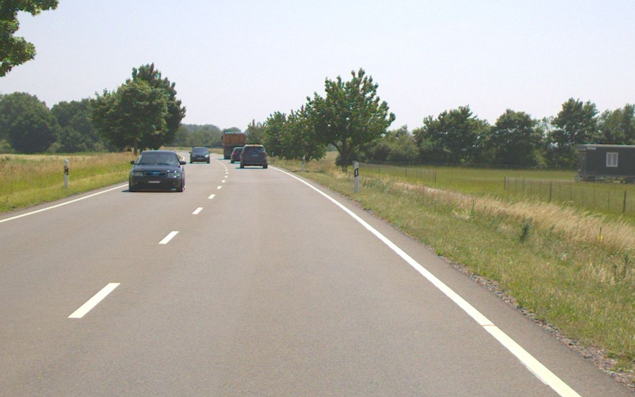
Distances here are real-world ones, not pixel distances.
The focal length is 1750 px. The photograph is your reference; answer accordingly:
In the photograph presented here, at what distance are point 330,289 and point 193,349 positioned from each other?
5.52m

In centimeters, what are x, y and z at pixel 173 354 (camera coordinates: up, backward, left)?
(-111, -1258, 103)

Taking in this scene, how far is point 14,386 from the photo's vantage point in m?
11.0

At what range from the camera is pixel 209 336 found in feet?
45.6

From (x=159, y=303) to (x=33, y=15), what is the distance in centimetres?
2618

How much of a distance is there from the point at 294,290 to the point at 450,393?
24.5ft

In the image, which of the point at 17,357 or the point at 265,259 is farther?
the point at 265,259

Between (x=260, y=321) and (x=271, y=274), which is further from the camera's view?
(x=271, y=274)

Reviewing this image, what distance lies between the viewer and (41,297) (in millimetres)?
17175

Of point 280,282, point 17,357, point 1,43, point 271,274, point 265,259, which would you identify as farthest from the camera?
point 1,43

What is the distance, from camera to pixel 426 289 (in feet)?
60.9

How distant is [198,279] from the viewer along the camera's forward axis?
64.4ft

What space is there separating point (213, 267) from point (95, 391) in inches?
424

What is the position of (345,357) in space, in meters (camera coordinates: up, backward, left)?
(-1.15, -12.71, -0.20)

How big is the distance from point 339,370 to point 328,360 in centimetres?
39

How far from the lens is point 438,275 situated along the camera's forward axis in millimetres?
20426

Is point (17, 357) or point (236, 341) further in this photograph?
point (236, 341)

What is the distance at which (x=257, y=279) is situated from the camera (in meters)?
19.5

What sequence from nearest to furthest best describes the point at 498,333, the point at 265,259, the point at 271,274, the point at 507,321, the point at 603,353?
the point at 603,353
the point at 498,333
the point at 507,321
the point at 271,274
the point at 265,259

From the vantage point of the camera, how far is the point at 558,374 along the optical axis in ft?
38.6

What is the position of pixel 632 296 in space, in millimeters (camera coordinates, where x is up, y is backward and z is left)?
(-1032, -18589, -3346)

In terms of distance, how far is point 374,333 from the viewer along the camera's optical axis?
14181 millimetres

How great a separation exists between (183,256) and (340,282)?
484cm
